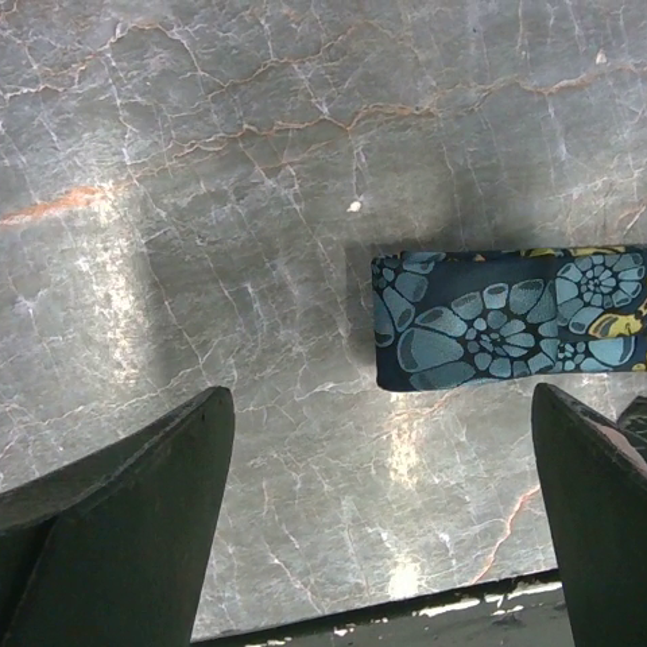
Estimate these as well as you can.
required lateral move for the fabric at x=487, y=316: right
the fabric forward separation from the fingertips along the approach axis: 37 mm
